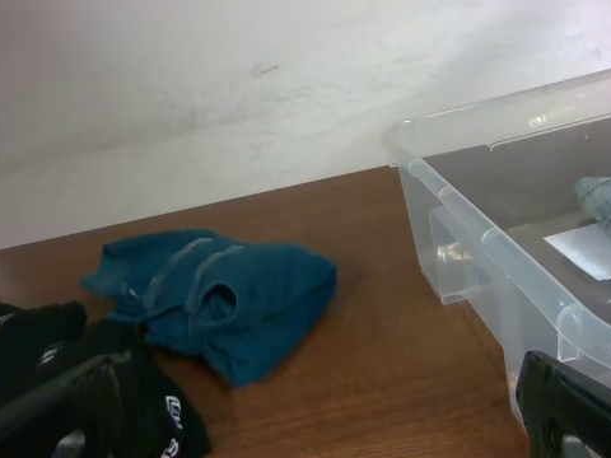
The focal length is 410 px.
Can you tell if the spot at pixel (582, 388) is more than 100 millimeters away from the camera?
No.
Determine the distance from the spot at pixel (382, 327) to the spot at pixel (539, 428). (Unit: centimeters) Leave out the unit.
25.9
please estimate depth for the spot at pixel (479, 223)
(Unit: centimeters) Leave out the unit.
20.7
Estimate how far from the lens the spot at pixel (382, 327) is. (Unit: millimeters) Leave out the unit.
341
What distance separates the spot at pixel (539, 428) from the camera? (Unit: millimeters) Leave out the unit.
85
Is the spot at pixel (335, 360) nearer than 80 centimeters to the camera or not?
Yes.
